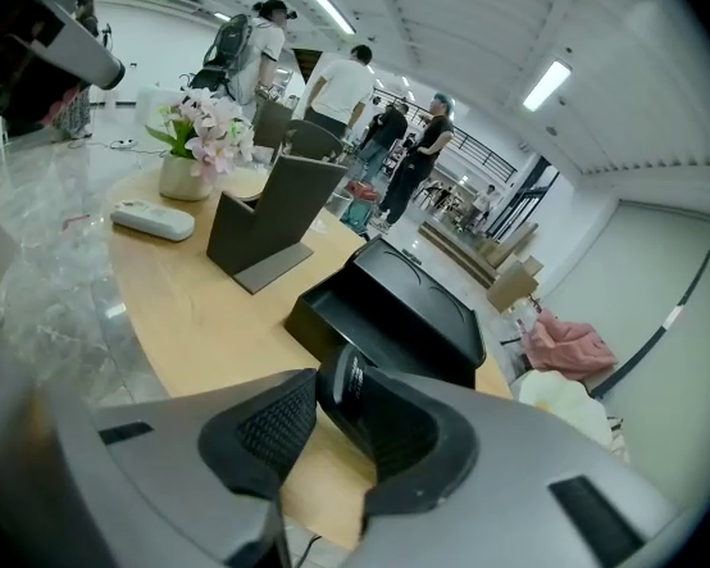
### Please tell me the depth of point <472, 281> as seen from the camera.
295.3 cm

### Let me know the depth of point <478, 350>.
26.3 cm

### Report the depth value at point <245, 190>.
39.7 cm

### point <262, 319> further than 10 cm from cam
Yep

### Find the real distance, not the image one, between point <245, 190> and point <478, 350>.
57.4 cm

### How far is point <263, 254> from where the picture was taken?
24.6 cm

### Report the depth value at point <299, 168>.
16.3 cm

